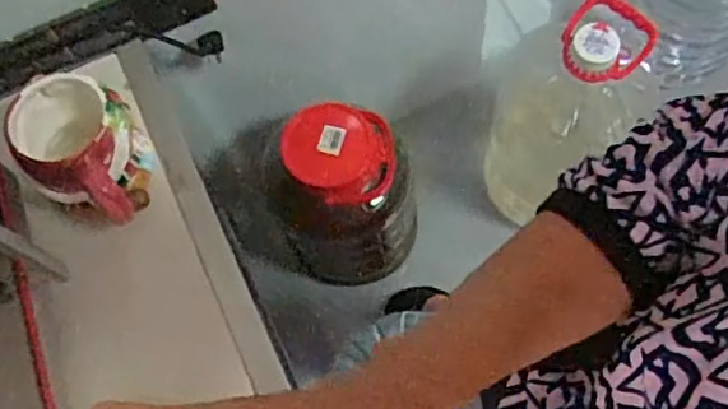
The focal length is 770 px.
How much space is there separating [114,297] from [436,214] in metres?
0.650

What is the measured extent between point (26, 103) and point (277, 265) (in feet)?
1.936

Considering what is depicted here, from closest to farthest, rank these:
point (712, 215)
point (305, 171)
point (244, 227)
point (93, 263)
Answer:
point (712, 215), point (93, 263), point (305, 171), point (244, 227)

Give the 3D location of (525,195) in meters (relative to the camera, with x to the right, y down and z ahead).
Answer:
(0.260, -0.014, 1.224)

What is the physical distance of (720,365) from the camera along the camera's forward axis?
10.76 inches

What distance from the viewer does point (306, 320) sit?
4.270 ft

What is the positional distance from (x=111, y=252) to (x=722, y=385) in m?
0.651

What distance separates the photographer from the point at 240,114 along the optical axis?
1179 millimetres

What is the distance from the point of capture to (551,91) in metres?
1.116

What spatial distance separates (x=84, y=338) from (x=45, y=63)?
306mm

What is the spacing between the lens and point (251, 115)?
119.9 cm

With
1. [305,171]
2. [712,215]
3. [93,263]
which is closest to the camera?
[712,215]

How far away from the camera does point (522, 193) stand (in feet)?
4.012

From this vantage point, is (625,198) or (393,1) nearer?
(625,198)

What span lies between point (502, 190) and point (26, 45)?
709mm

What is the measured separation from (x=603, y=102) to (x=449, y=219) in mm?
348

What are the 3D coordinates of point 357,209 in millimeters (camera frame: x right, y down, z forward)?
(-8, 7, 1085)

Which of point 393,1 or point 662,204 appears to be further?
point 393,1

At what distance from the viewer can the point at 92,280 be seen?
0.791m

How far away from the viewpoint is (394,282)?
1321 millimetres

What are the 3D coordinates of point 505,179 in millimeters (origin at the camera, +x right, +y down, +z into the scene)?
(223, -40, 1204)

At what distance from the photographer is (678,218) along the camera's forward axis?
34.1 centimetres

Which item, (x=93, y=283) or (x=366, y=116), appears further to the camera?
(x=366, y=116)
